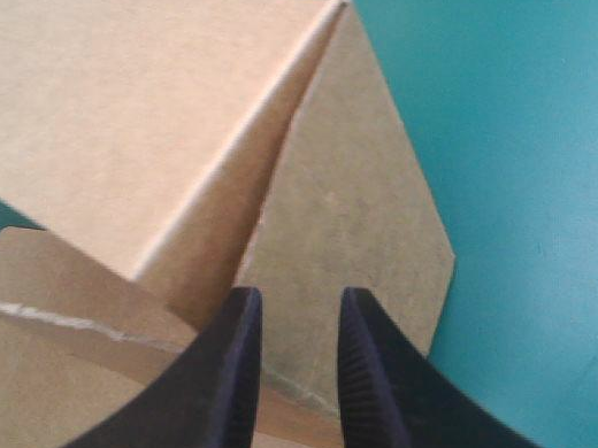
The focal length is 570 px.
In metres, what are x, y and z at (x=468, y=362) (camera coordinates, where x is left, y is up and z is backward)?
(-0.081, -0.066, -0.280)

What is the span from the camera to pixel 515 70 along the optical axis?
0.971 ft

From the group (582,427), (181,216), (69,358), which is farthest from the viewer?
(69,358)

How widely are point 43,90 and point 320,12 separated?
0.08 metres

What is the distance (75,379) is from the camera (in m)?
0.39

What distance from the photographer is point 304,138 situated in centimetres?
13.8

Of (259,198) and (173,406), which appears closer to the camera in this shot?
(173,406)

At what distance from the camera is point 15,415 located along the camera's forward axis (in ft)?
1.33

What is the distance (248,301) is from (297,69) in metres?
0.05

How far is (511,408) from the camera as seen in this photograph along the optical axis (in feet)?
0.88

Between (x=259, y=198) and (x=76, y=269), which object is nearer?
(x=259, y=198)

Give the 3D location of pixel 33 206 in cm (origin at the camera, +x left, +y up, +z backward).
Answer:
(5.9, 0.4, -12.7)

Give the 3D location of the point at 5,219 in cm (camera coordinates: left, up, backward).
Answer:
(24.0, 0.4, -46.6)

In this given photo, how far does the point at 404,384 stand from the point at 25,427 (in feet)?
1.28

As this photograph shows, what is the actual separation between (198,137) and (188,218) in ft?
0.07

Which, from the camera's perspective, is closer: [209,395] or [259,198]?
[209,395]

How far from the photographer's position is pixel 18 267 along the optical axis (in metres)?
0.43

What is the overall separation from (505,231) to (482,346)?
2.22 inches

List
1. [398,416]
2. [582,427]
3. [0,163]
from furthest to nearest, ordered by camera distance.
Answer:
[582,427]
[0,163]
[398,416]

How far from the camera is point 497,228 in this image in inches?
11.19

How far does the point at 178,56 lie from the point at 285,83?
0.105ft

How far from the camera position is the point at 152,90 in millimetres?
137

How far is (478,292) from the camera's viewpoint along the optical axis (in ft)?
0.93
